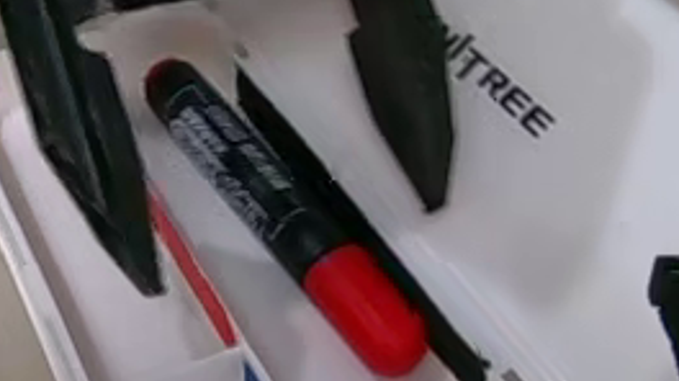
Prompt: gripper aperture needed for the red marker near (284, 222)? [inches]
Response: 0.7

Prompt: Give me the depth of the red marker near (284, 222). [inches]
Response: 10.0

